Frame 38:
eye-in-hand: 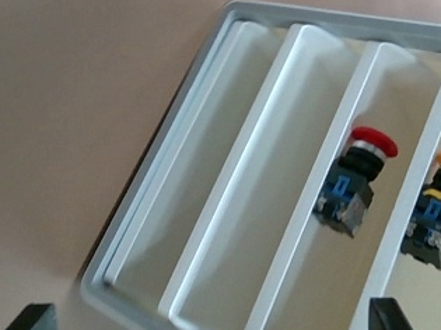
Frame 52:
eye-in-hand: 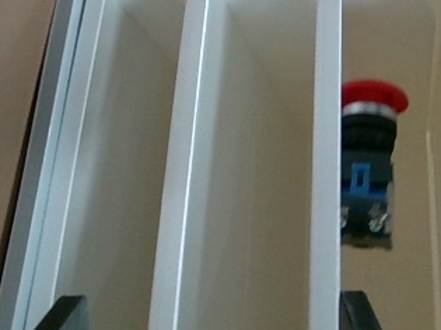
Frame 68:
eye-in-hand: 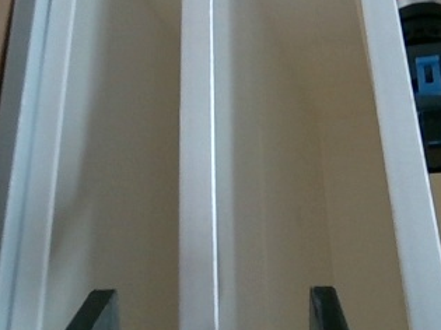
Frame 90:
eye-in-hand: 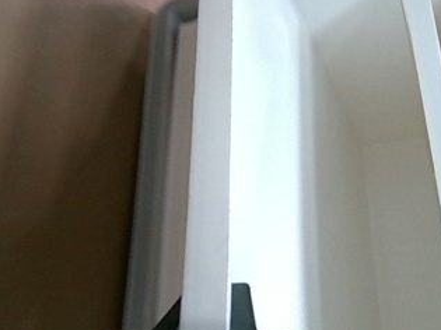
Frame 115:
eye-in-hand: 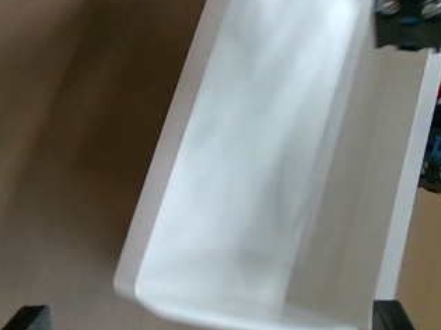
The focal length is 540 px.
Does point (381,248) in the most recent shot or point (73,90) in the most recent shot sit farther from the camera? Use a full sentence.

Of point (381,248) in the most recent shot and point (73,90) in the most recent shot, the one farther from the camera is point (381,248) in the most recent shot.

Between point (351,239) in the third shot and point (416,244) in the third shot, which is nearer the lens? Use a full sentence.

Comparing how far point (416,244) in the third shot and point (351,239) in the third shot are from the camera, the nearer is point (416,244) in the third shot.

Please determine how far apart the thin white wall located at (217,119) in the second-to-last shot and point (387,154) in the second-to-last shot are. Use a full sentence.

The thin white wall located at (217,119) in the second-to-last shot and point (387,154) in the second-to-last shot are 10.1 inches apart.

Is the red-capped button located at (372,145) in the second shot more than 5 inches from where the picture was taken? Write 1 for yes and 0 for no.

1

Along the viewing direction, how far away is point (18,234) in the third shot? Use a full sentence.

The distance from the camera to point (18,234) in the third shot is 8.0 inches.

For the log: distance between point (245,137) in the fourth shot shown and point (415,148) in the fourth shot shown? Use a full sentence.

Between point (245,137) in the fourth shot shown and point (415,148) in the fourth shot shown, the distance is 6.9 inches.

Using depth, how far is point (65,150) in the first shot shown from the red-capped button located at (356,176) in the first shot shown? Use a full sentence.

The vector from point (65,150) in the first shot shown to the red-capped button located at (356,176) in the first shot shown has a length of 8.4 inches.

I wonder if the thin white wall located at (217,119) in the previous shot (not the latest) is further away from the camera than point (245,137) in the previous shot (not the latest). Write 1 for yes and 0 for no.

0

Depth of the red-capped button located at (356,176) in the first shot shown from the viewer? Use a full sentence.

The red-capped button located at (356,176) in the first shot shown sits 15.3 inches from the camera.

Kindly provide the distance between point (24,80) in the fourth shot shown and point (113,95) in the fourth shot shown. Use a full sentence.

From point (24,80) in the fourth shot shown to point (113,95) in the fourth shot shown it is 2.5 inches.

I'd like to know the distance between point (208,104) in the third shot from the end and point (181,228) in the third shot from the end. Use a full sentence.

Going straight from point (208,104) in the third shot from the end to point (181,228) in the third shot from the end covers 1.7 inches.

